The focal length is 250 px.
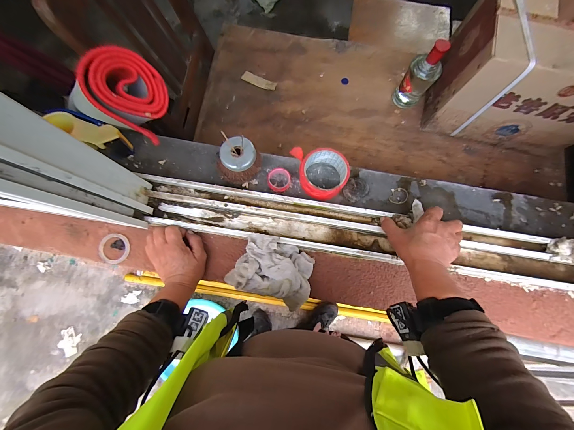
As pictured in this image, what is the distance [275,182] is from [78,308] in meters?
1.233

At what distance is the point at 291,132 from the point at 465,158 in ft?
1.709

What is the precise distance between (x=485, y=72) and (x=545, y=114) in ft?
0.689

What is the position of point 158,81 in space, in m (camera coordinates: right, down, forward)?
(-0.220, -0.228, 0.423)

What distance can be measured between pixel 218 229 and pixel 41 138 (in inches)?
10.04

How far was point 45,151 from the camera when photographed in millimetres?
260

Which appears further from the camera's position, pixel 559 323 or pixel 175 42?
pixel 175 42

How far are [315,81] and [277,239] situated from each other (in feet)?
1.975

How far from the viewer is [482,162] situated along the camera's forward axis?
2.443 ft

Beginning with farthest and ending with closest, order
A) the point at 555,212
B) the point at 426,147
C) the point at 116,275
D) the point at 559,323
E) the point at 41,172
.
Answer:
the point at 116,275, the point at 426,147, the point at 555,212, the point at 559,323, the point at 41,172

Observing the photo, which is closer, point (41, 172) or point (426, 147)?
point (41, 172)

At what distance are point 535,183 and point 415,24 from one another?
0.667 m

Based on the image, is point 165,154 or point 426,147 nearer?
point 165,154

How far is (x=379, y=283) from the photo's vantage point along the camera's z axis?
0.467 meters

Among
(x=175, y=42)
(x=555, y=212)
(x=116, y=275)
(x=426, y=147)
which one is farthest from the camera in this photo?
(x=116, y=275)

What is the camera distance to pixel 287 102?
77.9 centimetres

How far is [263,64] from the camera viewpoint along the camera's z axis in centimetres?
80.4

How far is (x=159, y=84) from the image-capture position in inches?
16.78

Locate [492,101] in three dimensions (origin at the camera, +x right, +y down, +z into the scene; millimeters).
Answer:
(494, -275, 597)

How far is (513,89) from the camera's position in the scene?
0.556 meters

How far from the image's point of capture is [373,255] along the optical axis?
448 millimetres

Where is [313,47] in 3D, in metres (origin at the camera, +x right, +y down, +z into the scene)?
(0.087, -0.551, 0.815)

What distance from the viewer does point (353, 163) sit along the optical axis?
744 millimetres
